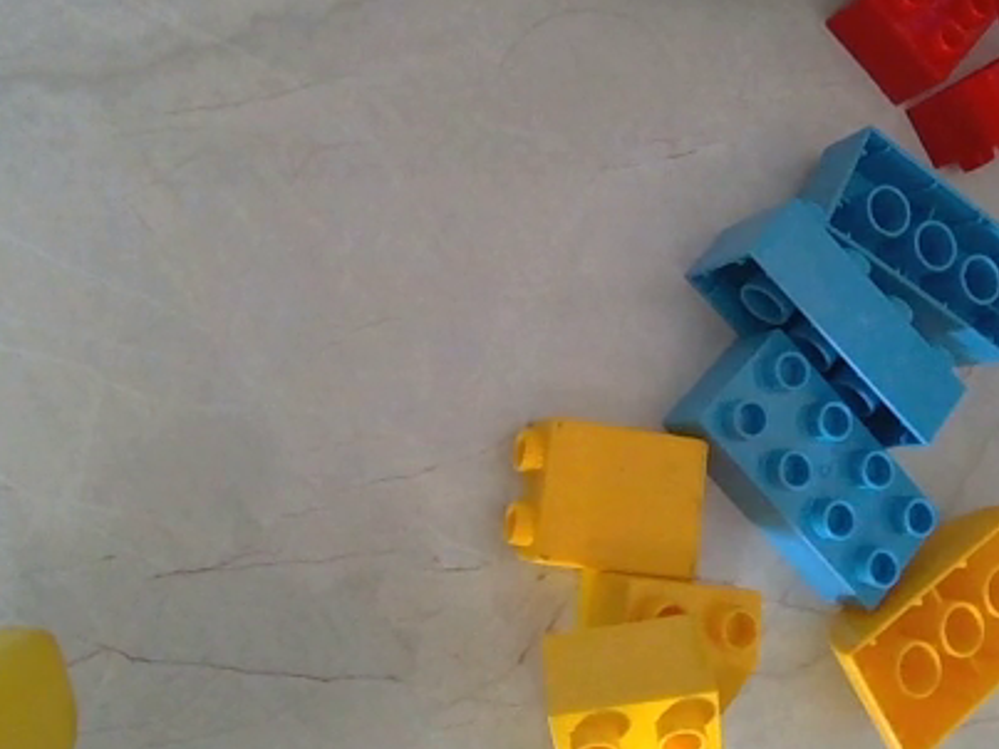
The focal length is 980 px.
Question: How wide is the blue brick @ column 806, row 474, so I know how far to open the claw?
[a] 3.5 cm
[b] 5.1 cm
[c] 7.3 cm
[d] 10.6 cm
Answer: a

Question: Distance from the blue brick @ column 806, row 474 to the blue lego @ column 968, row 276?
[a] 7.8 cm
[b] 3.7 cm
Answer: a

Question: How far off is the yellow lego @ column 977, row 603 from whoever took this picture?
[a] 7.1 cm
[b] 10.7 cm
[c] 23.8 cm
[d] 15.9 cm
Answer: c

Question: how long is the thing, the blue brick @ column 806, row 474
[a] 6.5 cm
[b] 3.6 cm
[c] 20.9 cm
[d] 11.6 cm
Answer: a

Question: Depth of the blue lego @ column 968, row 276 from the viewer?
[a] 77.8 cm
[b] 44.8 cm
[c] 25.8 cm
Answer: c

